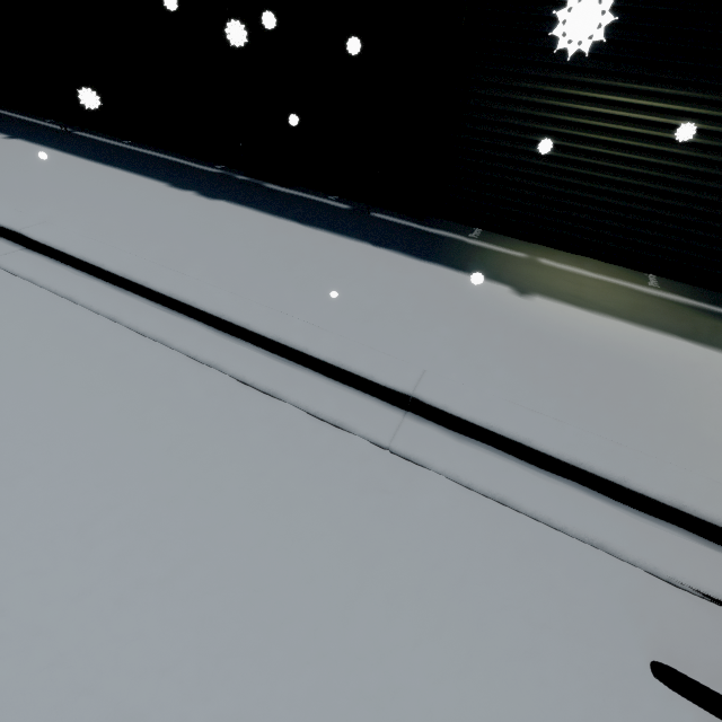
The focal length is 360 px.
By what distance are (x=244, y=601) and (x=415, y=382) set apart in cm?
187

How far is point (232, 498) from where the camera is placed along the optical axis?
238 cm

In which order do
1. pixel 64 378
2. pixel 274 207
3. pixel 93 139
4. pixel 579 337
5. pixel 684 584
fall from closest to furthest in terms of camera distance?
pixel 684 584 → pixel 64 378 → pixel 579 337 → pixel 274 207 → pixel 93 139

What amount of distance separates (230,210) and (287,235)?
47.2 inches

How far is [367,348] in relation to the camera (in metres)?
3.23

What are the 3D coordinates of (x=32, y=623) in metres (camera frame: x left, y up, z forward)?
(1.64, -1.31, 1.80)

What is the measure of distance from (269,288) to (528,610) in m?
3.47

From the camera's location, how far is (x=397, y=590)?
2.08 metres

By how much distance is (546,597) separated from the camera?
213 cm

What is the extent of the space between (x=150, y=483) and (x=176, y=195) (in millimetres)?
4959

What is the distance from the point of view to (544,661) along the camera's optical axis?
1891 millimetres

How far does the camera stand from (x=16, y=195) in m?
5.07

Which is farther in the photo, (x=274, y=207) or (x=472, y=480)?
(x=274, y=207)

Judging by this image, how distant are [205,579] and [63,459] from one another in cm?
136

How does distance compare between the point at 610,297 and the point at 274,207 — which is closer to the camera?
the point at 610,297

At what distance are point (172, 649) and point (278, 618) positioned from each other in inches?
20.1

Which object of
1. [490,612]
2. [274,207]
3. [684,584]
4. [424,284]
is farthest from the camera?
[274,207]

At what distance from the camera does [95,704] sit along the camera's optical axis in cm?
162

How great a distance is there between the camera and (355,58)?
5.18 m

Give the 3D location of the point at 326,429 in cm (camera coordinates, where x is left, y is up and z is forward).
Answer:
(28, -55, 290)

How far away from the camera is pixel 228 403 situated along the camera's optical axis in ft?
9.82

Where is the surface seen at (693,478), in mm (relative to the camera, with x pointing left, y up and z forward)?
(-2319, -823, 2520)

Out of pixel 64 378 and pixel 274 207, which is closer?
pixel 64 378
